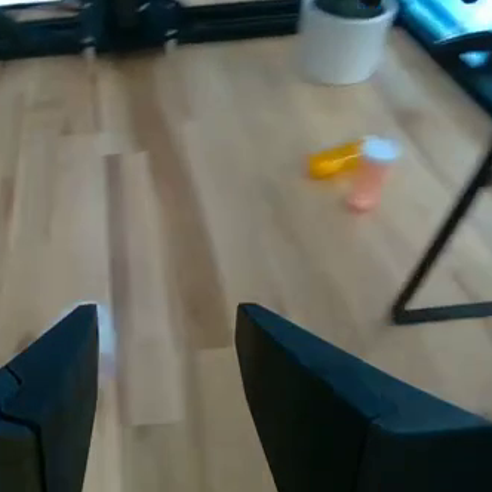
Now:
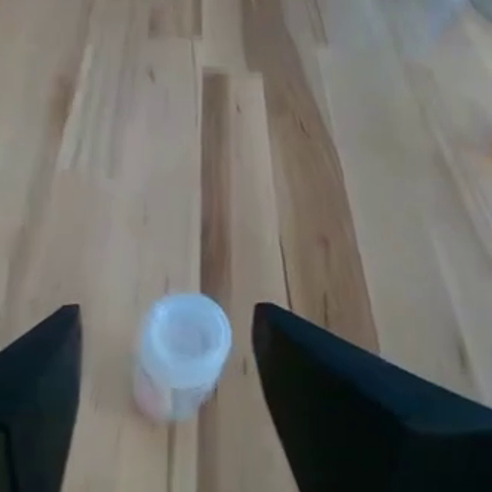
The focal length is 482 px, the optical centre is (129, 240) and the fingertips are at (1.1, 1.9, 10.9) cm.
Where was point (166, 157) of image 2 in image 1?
[83, 222]
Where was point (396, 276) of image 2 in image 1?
[241, 270]
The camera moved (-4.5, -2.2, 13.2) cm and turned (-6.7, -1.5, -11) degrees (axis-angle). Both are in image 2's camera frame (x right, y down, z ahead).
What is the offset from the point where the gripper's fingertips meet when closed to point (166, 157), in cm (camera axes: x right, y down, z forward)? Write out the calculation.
Match in image 1: (83, 222)
Lens distortion: small
Corrected for the turn = (83, 222) rotated by (6.7, 1.5, 11) degrees = (105, 158)
Shift in x = 105 - 166 = -61 px
Pixels from centre = 105 - 129 = -24 px
Depth = (focal length × move right - pixels from centre × move ahead) / shift = (482 × (-4.5) - (-24) × 13.2) / (-61) = (-2169 - (-316.8)) / (-61) = -1852.2 / (-61) = 30.4 cm
Right of the camera = (x - centre x) × depth / focal length = (166 - 129) × 30.4 / 482 = 2.3 cm
Down from the camera = (y - centre y) × depth / focal length = (157 - 240) × 30.4 / 482 = -5.2 cm
From the fingertips = (right, down, depth) - fingertips = (2.3, -5.2, 30.4) - (1.1, 1.9, 10.9) = (1.2, -7.1, 19.5) cm
Between the fingers? no
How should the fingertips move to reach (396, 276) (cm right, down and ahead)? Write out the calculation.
Match in image 1: (241, 270)
Lens distortion: small
Corrected for the turn = (241, 270) rotated by (6.7, 1.5, 11) degrees = (252, 236)
Shift in x = 252 - 396 = -144 px
Pixels from centre = 252 - 129 = 123 px
Depth = (focal length × move right - pixels from centre × move ahead) / shift = (482 × (-4.5) - 123 × 13.2) / (-144) = (-2169 - 1623.6) / (-144) = -3792.6 / (-144) = 26.3 cm
Right of the camera = (x - centre x) × depth / focal length = (396 - 129) × 26.3 / 482 = 14.6 cm
Down from the camera = (y - centre y) × depth / focal length = (276 - 240) × 26.3 / 482 = 2.0 cm
From the fingertips = (right, down, depth) - fingertips = (14.6, 2.0, 26.3) - (1.1, 1.9, 10.9) = (13.5, 0.1, 15.4) cm
Between the fingers? no
